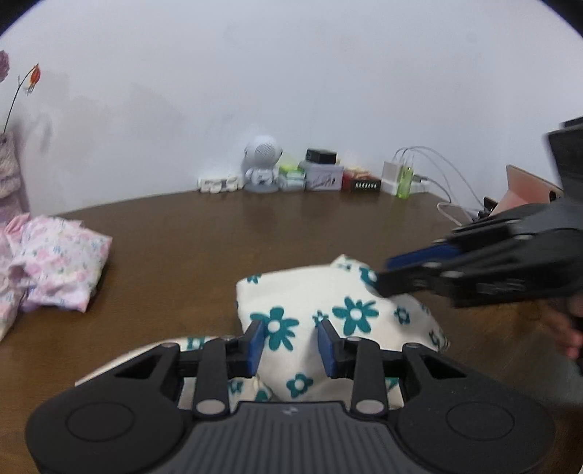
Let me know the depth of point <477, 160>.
910 mm
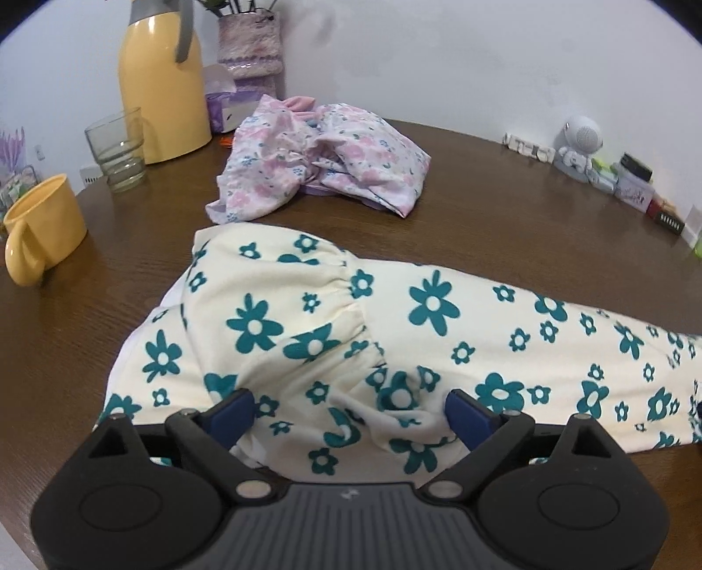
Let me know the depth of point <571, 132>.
439 mm
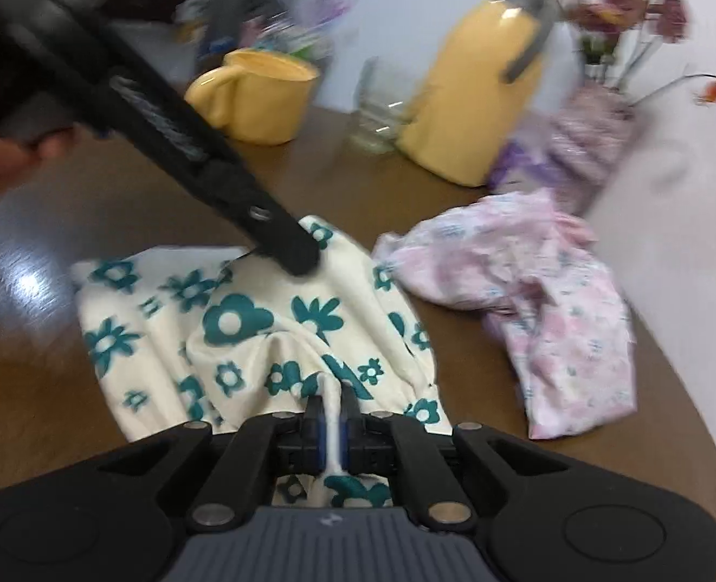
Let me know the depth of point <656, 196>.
505 mm
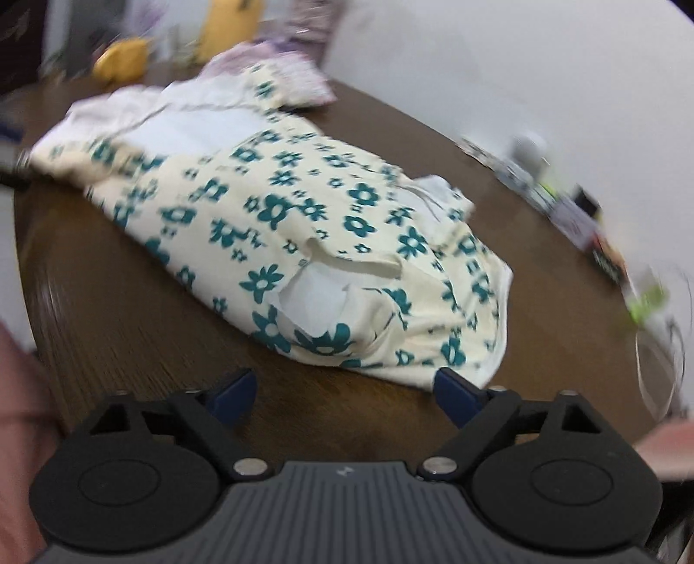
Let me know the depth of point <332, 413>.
173 mm
